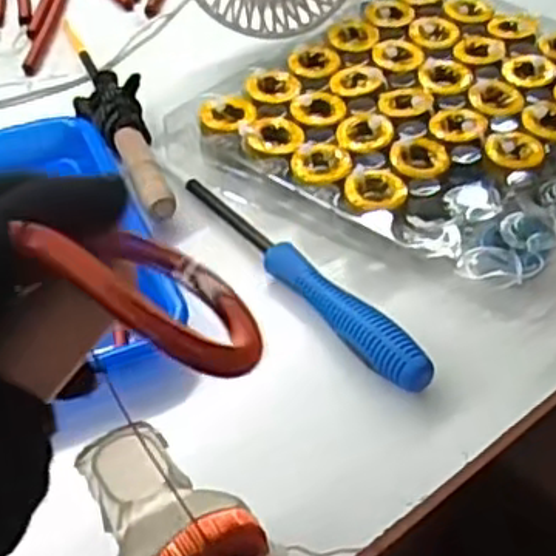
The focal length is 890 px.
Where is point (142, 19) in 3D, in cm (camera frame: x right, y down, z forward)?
(-11.8, -22.9, 81.9)

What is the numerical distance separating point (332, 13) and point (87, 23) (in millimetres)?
224

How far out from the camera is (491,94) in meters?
0.64

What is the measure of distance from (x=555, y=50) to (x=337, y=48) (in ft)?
0.55

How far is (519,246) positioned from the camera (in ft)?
1.76

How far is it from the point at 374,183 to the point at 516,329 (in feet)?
0.44

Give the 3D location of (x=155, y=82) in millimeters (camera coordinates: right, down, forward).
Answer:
(-95, -152, 719)

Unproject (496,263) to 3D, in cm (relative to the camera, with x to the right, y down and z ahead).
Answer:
(13.3, -0.9, 53.3)

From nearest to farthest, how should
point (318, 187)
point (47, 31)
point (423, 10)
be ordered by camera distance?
point (318, 187), point (423, 10), point (47, 31)

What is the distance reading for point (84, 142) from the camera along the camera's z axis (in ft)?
2.15

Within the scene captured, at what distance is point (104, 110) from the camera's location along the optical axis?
669 mm

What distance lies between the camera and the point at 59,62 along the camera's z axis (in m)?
0.78

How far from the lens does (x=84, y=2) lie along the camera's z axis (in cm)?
84.4

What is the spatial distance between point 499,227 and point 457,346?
0.09 m

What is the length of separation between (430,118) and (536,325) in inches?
7.01

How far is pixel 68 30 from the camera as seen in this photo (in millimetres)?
807

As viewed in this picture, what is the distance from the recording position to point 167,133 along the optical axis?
0.65m

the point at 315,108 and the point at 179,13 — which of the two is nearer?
the point at 315,108

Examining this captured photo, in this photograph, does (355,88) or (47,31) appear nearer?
(355,88)

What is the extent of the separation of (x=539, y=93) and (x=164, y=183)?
0.28 meters

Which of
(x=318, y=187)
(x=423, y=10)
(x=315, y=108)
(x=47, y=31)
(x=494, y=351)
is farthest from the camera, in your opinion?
(x=47, y=31)

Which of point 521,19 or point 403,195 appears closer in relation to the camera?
point 403,195

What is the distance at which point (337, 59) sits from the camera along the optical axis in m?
0.69
